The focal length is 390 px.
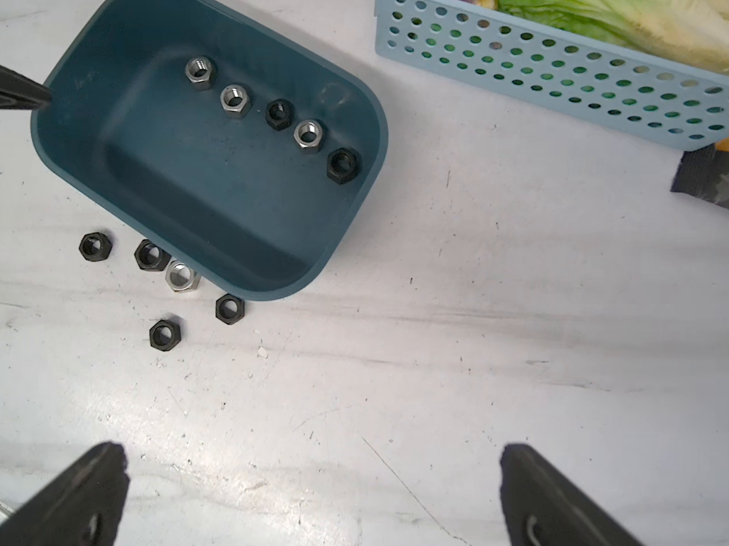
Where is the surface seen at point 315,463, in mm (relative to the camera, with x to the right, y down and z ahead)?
(-38, 131, 293)

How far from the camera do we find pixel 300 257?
1.016 feet

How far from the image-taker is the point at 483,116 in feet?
1.114

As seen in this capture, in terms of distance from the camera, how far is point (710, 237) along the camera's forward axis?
13.36 inches

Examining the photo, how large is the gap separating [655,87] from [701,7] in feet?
0.163

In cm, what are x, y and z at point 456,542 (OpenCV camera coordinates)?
(6.1, 17.5, 29.5)

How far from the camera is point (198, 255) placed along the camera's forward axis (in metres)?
0.296

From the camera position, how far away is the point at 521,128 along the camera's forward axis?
34.0 cm

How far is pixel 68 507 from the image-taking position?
0.234 feet

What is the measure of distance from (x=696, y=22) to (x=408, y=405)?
1.005 feet

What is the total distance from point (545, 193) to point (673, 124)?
9.4cm

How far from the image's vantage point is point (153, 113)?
31.6 centimetres

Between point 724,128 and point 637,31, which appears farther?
point 724,128

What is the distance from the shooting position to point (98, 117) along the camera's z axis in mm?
297

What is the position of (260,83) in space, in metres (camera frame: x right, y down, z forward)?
(-0.091, -0.155, 0.321)

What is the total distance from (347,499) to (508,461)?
22.5 cm

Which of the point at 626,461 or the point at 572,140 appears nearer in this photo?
the point at 626,461

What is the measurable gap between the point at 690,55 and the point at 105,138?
43.5 centimetres

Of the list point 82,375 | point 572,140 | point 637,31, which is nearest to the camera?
point 637,31

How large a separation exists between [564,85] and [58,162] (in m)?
0.380

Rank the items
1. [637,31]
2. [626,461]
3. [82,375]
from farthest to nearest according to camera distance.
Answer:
[626,461], [82,375], [637,31]

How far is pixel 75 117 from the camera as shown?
0.905ft
